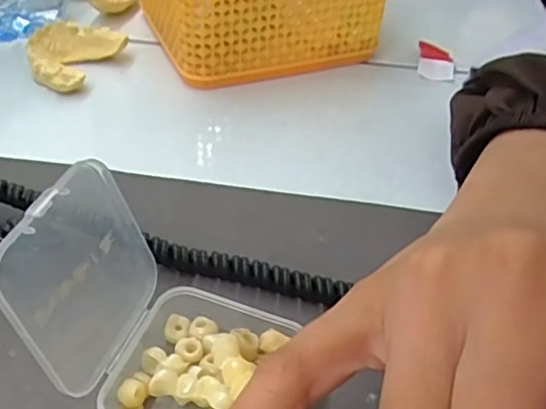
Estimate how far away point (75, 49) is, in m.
0.354
